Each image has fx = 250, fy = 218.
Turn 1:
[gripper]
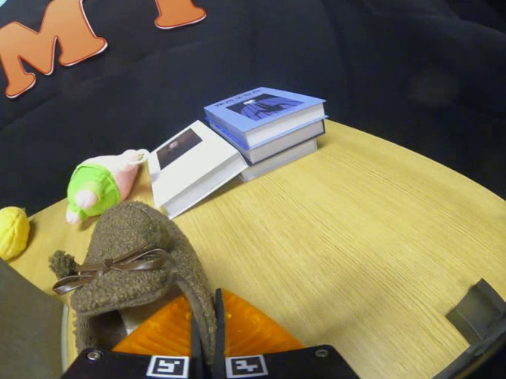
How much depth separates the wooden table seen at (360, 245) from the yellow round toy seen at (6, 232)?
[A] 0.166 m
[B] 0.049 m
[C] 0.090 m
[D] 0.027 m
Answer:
[C] 0.090 m
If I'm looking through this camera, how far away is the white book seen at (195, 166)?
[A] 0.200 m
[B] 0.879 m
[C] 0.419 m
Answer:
[C] 0.419 m
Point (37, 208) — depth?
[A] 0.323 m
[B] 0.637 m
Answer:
[B] 0.637 m
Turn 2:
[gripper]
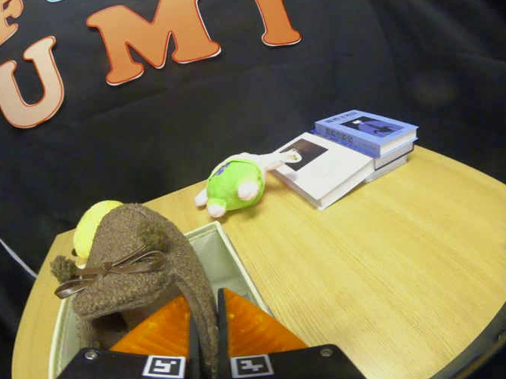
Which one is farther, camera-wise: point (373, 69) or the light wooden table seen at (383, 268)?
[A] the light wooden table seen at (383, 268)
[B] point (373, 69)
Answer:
[B] point (373, 69)
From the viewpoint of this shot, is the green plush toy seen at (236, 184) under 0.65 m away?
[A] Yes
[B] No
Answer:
[A] Yes
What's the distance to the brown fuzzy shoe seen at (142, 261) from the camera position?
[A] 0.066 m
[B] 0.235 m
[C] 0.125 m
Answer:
[C] 0.125 m
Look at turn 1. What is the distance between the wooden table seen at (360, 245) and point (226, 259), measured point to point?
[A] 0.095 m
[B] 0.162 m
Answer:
[B] 0.162 m
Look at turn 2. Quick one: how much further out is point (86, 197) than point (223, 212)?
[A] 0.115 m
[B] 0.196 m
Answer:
[B] 0.196 m
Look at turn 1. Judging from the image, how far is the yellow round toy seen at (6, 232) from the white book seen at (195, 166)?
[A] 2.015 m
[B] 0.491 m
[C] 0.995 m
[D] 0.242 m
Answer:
[B] 0.491 m
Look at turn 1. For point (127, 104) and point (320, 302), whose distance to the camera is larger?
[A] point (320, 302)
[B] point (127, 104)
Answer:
[B] point (127, 104)
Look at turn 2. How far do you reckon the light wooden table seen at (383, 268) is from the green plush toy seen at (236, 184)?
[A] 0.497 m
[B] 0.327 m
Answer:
[B] 0.327 m
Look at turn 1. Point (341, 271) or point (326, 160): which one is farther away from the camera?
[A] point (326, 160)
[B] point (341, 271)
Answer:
[A] point (326, 160)
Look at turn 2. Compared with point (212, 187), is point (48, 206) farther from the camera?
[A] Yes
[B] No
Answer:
[A] Yes
